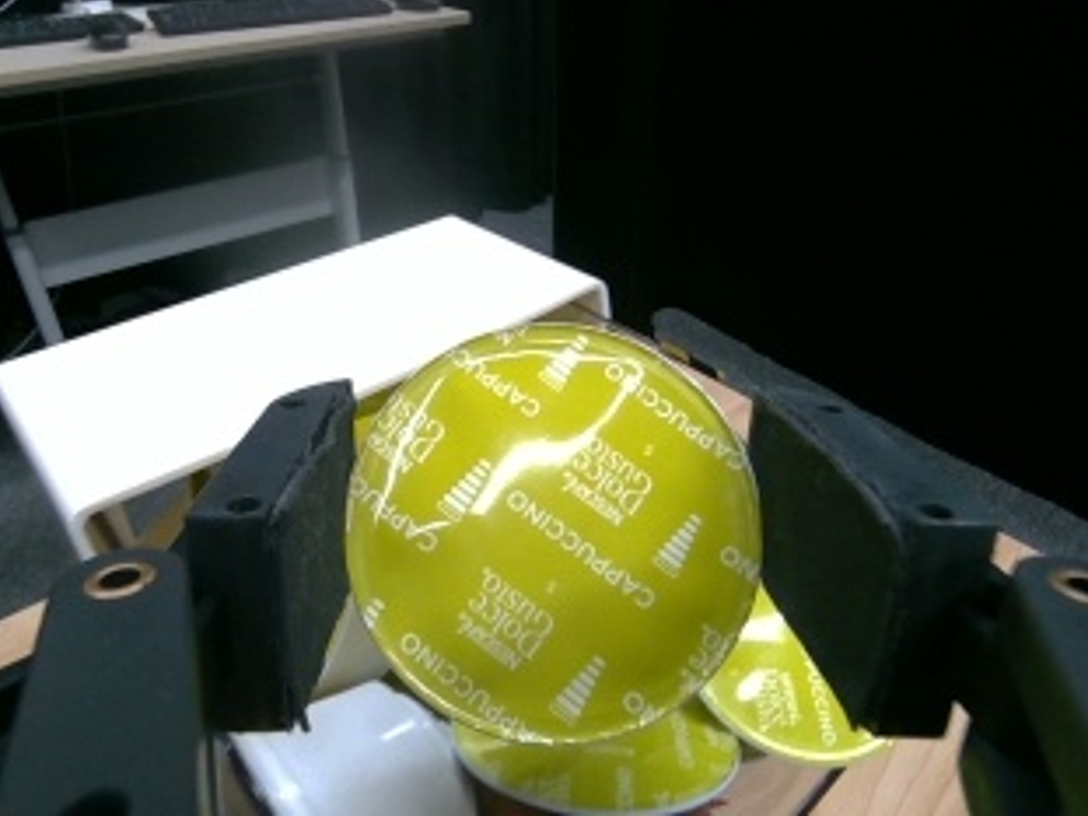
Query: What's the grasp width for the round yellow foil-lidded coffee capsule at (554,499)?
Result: 48 mm
